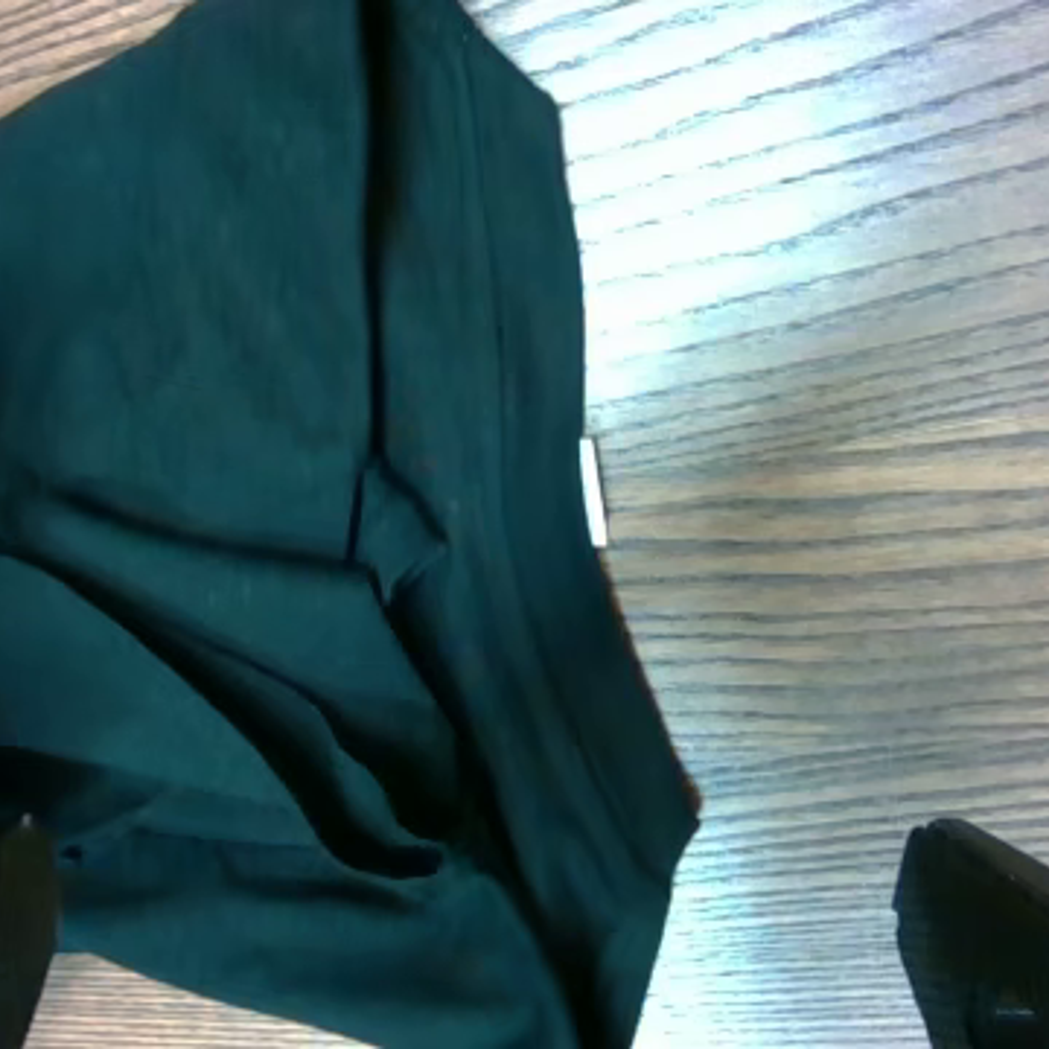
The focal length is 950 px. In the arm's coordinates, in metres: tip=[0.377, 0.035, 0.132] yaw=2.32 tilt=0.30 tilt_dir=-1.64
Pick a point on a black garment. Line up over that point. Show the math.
Black garment: pixel (85, 476)
Spot straight below the gripper: (596, 548)
Offset right in the picture ≈ -0.134 m
Offset up in the picture ≈ 0.013 m
Picture right, in the arm's axes = (cos(yaw), sin(yaw)) = (cos(2.32), sin(2.32)) = (-0.681, 0.732)
Picture up, in the arm's axes = (-sin(yaw), cos(yaw)) = (-0.732, -0.681)
Move = offset right × picture right + offset up × picture up = -0.134 × (-0.681, 0.732) + 0.013 × (-0.732, -0.681) = (0.082, -0.107) m
New position = tip + move = (0.377, 0.035) + (0.082, -0.107) = (0.459, -0.072) m
Length of the move = √(0.082² + (-0.107)²) = 0.135 m
Lined up before the move (within 0.02 m)? 0.135 ≥ 0.02, so no
